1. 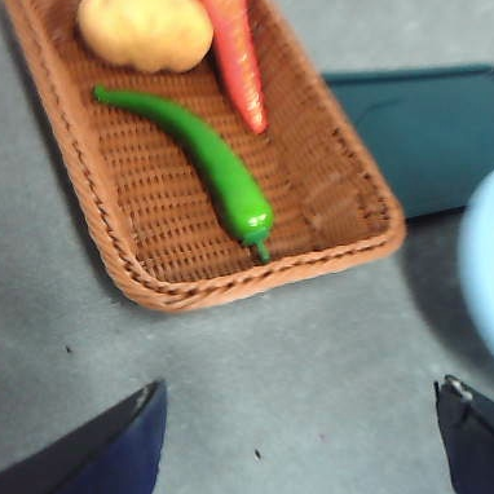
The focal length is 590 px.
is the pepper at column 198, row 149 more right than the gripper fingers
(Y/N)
N
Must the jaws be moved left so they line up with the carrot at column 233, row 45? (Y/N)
Y
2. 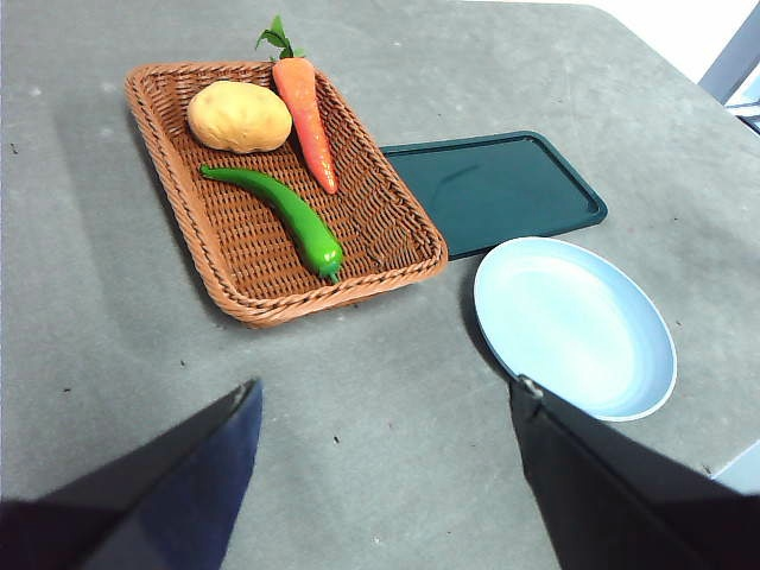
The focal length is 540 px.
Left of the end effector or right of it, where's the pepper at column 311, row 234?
Left
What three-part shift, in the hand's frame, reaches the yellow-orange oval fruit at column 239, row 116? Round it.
Left by 13 cm; up by 4 cm; forward by 40 cm
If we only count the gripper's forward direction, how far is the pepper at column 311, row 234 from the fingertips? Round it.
32 cm
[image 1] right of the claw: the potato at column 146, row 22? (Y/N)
N
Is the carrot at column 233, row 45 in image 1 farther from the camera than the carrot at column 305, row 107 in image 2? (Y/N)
N
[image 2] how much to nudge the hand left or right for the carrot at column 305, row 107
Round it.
Left by 8 cm
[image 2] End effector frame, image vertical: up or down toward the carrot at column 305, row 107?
Up
